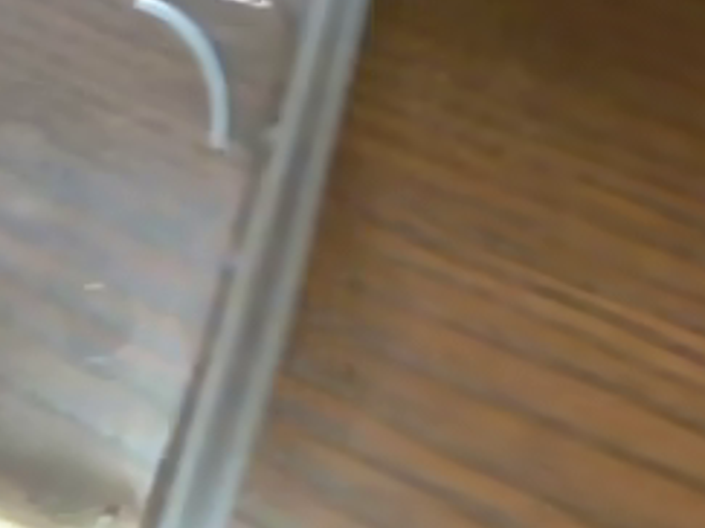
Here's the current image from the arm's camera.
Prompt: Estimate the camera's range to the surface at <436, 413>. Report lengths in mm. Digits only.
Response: 220

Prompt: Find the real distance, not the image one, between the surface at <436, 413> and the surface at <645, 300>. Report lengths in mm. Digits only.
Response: 51

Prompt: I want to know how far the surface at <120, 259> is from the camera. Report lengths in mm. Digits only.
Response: 215

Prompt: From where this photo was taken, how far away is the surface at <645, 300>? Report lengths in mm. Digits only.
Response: 222

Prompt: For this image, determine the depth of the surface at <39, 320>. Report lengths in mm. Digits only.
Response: 215

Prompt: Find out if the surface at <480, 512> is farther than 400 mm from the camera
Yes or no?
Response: No

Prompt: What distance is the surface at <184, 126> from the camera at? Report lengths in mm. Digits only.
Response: 215

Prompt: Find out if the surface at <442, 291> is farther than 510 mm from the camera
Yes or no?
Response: No

